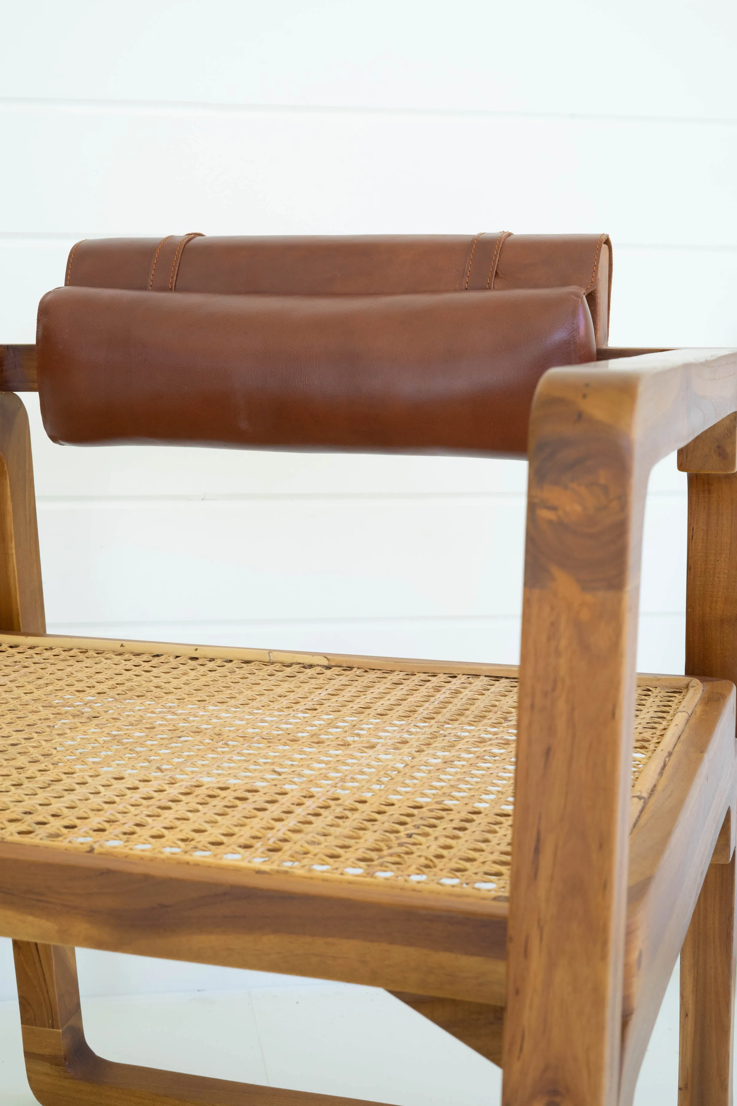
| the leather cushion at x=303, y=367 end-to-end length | 0.4 meters |
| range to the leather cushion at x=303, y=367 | 1.3 meters |
